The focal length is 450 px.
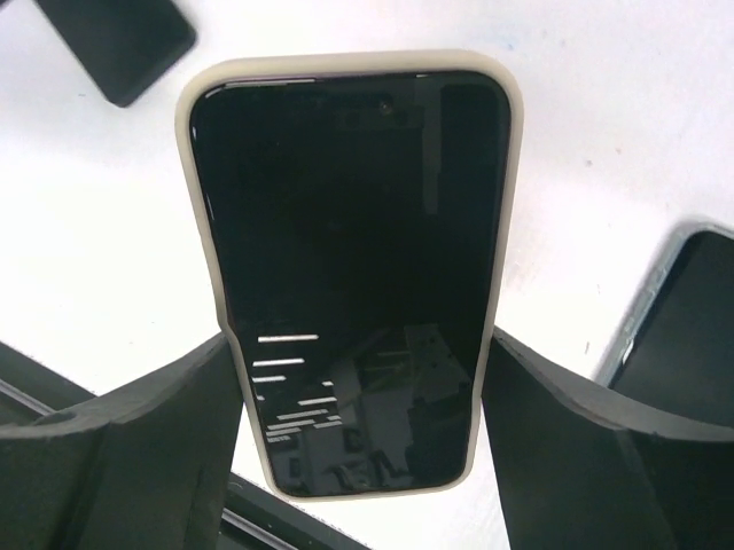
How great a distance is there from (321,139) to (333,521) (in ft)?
0.823

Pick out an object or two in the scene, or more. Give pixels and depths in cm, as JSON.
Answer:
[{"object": "cream case", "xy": [350, 264], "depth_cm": 10.8}]

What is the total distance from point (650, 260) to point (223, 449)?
0.768 ft

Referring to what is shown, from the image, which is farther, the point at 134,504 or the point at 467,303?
the point at 467,303

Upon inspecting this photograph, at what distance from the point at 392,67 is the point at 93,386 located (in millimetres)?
297

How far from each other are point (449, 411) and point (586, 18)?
9.02 inches

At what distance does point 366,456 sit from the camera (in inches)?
5.65

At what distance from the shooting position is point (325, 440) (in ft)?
0.455

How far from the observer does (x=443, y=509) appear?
261 millimetres

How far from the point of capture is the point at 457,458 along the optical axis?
5.88 inches

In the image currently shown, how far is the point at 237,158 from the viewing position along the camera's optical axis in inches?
3.72

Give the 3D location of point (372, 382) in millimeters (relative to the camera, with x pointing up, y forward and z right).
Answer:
(-29, 127, 1)

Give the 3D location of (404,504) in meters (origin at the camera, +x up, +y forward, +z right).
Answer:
(-0.133, 0.265, 0.021)

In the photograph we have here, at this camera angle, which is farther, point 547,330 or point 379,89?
point 547,330

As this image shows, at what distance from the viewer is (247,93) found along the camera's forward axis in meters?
0.089

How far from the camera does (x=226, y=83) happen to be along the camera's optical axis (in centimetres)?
8.8

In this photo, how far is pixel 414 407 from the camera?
0.439 ft

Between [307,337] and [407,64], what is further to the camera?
[307,337]
